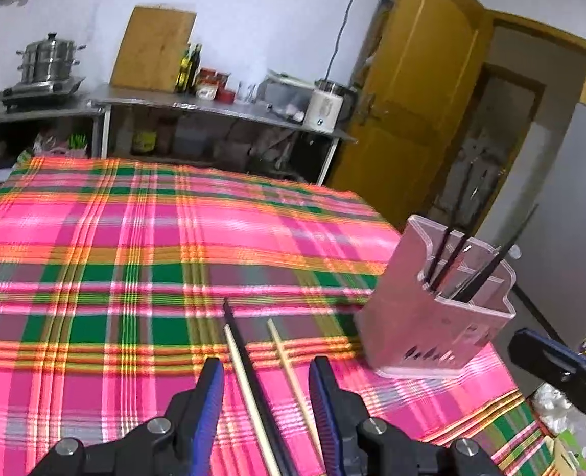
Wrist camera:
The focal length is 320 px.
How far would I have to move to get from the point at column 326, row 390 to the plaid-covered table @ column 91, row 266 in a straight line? 29.5 cm
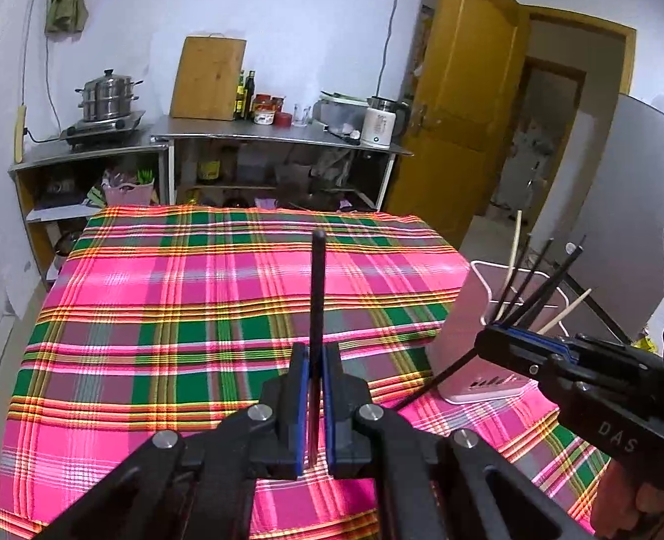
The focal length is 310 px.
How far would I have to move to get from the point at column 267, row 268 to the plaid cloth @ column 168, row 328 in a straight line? 17.4 cm
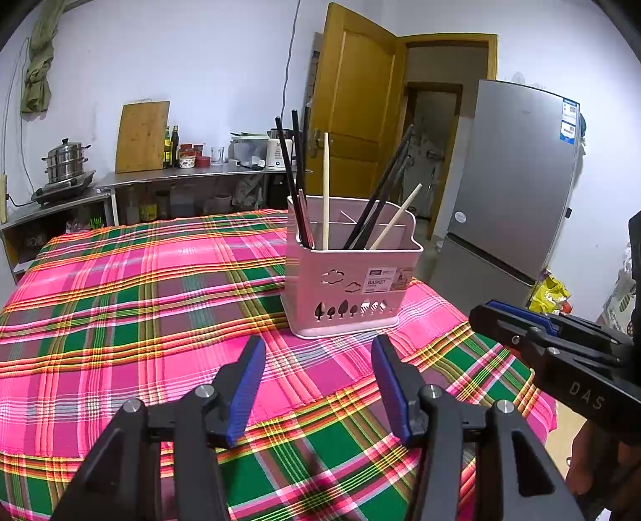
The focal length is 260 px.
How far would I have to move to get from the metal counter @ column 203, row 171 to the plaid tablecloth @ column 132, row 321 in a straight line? 115.3 cm
